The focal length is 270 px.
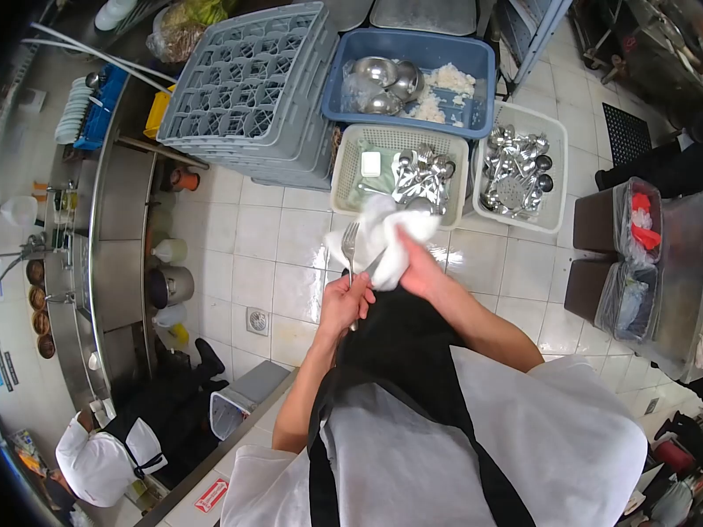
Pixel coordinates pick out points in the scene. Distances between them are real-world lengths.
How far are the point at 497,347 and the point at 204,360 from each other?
197.0 centimetres

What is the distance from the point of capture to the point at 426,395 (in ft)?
0.790

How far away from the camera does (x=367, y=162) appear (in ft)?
2.781

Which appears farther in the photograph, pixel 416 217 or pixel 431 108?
pixel 431 108

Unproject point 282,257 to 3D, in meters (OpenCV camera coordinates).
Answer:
(-0.390, -0.032, 1.513)

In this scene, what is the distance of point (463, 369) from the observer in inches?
11.47

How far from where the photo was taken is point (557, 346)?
46.78 inches

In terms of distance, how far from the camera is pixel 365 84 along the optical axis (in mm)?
728

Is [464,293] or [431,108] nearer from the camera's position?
[464,293]

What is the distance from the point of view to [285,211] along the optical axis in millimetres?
1485

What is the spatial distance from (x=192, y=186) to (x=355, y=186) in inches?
54.57

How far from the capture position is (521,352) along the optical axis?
1.173 ft

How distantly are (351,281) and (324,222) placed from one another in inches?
38.59

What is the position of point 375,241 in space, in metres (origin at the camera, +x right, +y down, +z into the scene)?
(0.044, -0.041, 0.510)

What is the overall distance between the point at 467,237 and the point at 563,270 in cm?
59.8

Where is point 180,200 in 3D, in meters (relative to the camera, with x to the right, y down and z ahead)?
(-1.280, -0.460, 1.694)

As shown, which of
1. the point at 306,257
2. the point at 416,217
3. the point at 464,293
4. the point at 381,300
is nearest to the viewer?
the point at 464,293

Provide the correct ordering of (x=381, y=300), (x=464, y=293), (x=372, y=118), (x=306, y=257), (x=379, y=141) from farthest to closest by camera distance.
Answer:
(x=306, y=257) → (x=379, y=141) → (x=372, y=118) → (x=381, y=300) → (x=464, y=293)

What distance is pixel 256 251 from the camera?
5.138 feet

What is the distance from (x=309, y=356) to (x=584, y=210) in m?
1.457

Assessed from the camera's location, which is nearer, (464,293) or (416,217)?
(464,293)

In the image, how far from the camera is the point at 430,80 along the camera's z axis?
31.97 inches

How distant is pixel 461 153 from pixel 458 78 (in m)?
0.323
